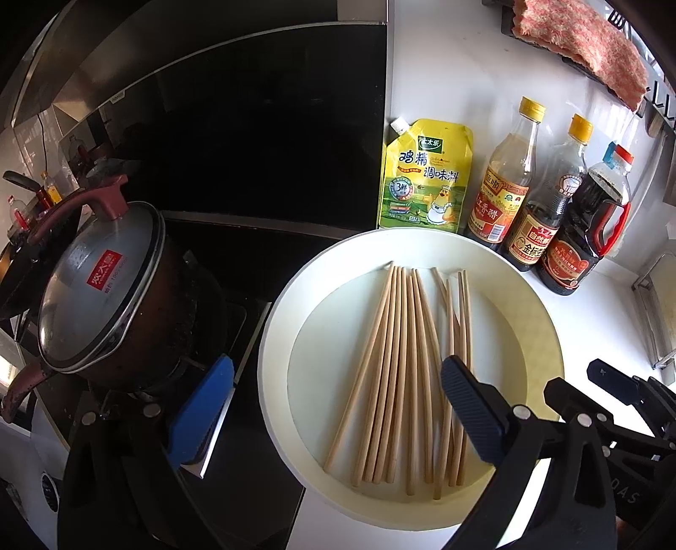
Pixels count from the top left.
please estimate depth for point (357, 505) 139mm.
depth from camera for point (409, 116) 290mm.
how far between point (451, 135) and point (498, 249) 196mm.
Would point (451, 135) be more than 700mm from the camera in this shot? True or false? False.
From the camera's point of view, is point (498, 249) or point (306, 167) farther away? Point (498, 249).
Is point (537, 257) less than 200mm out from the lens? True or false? False.
